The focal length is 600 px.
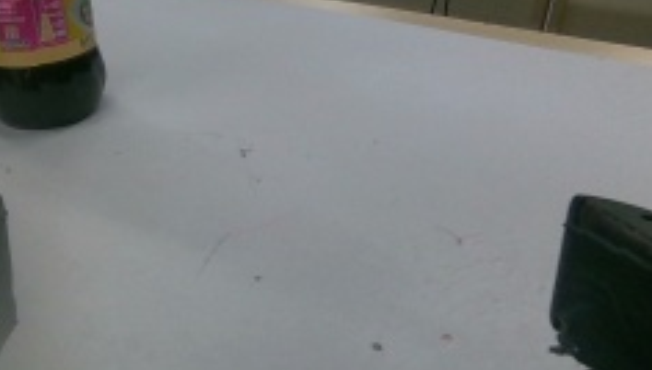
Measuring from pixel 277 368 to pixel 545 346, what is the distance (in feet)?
0.265

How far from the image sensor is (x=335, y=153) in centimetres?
28.4

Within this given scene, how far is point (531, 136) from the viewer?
0.312 meters

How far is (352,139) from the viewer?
0.296 m

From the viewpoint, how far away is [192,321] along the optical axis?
0.185 metres

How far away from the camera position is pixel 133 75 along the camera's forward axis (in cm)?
34.7

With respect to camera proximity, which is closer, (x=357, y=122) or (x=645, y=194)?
(x=645, y=194)

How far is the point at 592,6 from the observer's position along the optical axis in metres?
1.457

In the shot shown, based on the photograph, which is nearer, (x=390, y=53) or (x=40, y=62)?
(x=40, y=62)

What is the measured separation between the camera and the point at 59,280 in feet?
0.639

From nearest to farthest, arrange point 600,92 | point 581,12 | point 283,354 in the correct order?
point 283,354 < point 600,92 < point 581,12

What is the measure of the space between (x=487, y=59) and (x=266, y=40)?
0.143 meters

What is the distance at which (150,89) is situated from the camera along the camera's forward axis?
1.091ft

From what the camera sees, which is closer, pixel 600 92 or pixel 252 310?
pixel 252 310

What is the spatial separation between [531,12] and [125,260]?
1469mm

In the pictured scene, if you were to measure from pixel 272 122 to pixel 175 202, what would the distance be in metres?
0.084

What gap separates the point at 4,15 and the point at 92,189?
9.2cm

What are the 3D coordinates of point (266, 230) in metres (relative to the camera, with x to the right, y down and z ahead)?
(-0.023, 0.017, 0.229)

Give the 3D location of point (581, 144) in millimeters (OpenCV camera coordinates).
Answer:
(119, -19, 308)

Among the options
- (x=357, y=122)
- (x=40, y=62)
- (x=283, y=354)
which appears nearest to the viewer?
(x=283, y=354)

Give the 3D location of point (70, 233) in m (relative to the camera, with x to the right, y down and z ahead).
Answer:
(-0.097, 0.018, 0.216)

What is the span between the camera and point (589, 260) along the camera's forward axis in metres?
0.087

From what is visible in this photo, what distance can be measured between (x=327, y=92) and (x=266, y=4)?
183 mm
